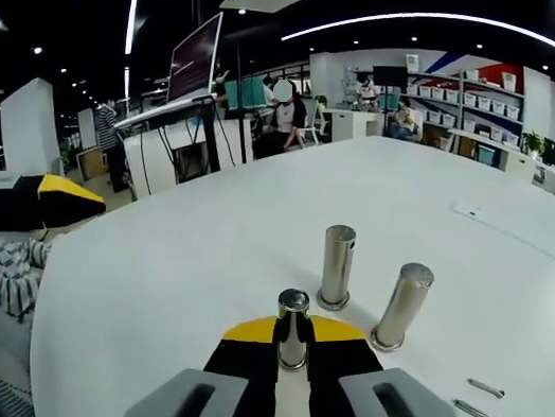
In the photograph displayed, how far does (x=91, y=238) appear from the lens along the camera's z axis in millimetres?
259

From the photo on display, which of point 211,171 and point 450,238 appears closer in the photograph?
point 450,238

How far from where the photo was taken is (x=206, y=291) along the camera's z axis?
7.00 inches

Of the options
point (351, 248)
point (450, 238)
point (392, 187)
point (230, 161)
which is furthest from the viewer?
point (230, 161)

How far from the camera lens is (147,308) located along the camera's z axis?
157 mm

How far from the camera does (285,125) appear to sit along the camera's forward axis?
2.220 meters

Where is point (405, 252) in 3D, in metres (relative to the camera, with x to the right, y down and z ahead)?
(0.135, 0.045, 0.207)

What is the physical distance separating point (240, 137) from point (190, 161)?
90.6 cm

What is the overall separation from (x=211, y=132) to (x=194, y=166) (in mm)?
1866

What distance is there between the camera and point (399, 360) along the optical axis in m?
0.106

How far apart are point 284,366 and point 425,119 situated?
17.343ft

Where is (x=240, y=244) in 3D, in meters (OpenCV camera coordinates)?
(-0.040, 0.039, 0.239)

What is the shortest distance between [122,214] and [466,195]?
2.113 ft

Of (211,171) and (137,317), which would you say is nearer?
(137,317)

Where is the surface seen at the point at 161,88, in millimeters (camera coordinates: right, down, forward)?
(-2755, -2880, 4286)

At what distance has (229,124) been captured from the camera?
6.309 ft

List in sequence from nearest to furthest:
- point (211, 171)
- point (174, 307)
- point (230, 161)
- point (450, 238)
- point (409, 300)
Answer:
point (409, 300)
point (174, 307)
point (450, 238)
point (211, 171)
point (230, 161)

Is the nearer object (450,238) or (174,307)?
(174,307)

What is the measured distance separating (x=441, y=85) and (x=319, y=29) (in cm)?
286.9

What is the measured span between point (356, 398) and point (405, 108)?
429.2 cm

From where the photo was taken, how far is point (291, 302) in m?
0.098

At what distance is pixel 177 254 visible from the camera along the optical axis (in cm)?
22.7

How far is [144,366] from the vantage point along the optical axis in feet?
0.350
